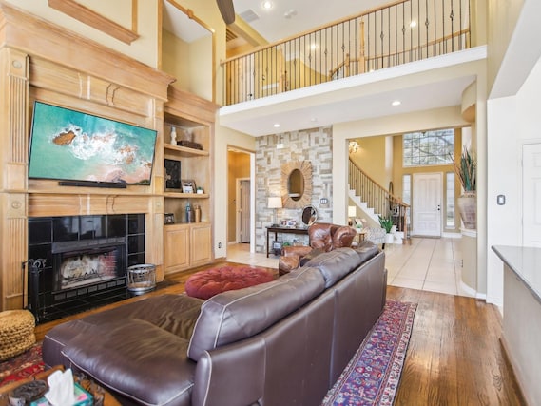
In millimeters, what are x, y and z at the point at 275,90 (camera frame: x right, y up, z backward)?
(134, 3043, -7722)

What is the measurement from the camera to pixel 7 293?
9.62 feet

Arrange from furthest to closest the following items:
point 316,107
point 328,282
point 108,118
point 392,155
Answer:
point 392,155 → point 316,107 → point 108,118 → point 328,282

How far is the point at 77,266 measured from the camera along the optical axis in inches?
150

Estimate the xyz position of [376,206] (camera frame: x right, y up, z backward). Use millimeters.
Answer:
(3341, -120, -8970)

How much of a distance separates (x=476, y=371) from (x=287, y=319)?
176 centimetres

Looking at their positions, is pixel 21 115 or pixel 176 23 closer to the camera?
pixel 21 115

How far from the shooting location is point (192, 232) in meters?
5.26

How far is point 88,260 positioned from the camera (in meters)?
3.95

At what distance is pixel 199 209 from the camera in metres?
5.67

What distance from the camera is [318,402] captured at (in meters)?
1.64

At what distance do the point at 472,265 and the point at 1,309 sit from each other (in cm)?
547

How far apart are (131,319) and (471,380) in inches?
92.1

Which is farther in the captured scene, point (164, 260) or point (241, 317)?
point (164, 260)

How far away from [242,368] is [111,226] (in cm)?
360

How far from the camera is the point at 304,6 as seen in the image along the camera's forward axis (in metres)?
6.06

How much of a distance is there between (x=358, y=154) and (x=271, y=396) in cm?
944

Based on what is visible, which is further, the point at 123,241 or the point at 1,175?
the point at 123,241

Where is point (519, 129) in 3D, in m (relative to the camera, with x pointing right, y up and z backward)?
(3.01, 0.88, -3.41)

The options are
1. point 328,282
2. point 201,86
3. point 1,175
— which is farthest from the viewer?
point 201,86

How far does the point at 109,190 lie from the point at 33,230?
94 cm

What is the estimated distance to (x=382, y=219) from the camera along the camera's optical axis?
825 centimetres

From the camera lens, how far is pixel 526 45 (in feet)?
7.37
